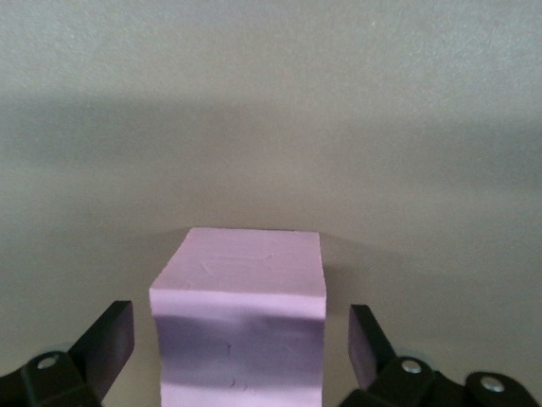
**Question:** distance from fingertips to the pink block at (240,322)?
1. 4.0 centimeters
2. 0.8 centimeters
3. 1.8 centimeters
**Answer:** 1. 4.0 centimeters

